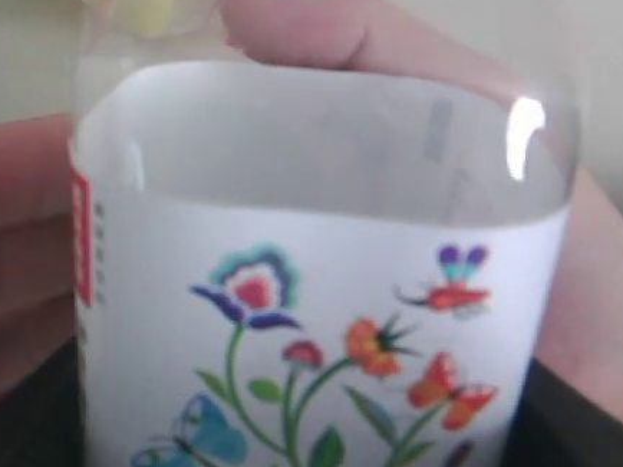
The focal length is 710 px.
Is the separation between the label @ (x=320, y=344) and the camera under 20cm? yes
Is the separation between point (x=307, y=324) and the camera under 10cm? yes
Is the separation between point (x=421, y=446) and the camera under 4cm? no
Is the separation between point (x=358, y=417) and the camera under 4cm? no
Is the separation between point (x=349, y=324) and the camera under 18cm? yes
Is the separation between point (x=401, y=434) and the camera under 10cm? yes
